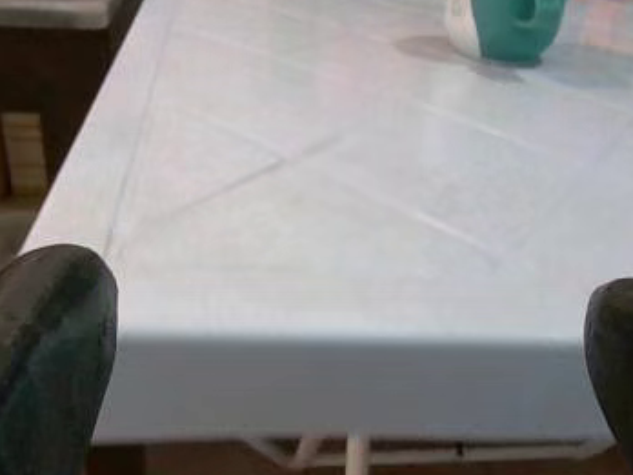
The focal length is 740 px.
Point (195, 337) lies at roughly 22 cm from the camera.
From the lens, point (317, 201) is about 30 cm away.
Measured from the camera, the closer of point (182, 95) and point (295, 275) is point (295, 275).
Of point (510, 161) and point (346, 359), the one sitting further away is point (510, 161).
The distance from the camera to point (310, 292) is 24 cm.
